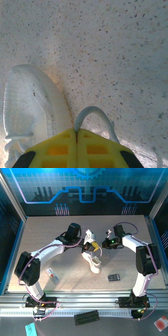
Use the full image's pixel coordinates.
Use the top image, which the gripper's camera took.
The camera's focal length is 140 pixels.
Question: To get my fingers lined up with the sneaker seen at column 29, row 101, which way and how far do I move sideways, in centimetres? Digits only. Count right as positive.
Answer: -7.2

Question: how far ahead along the gripper direction is the sneaker seen at column 29, row 101
Measure in centimetres. Digits only.
Answer: 10.9

